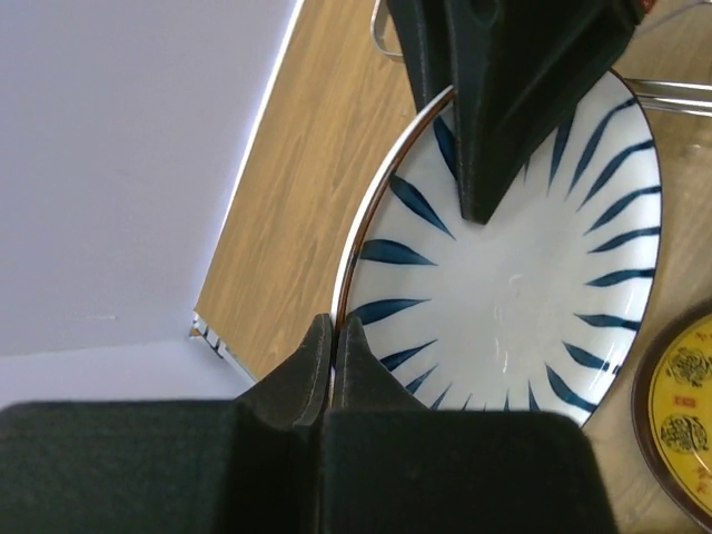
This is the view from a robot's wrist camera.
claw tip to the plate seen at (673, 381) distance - 23.1 centimeters
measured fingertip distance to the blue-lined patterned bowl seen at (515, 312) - 11.3 centimeters
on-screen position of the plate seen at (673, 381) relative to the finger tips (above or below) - below
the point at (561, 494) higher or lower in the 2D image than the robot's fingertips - lower
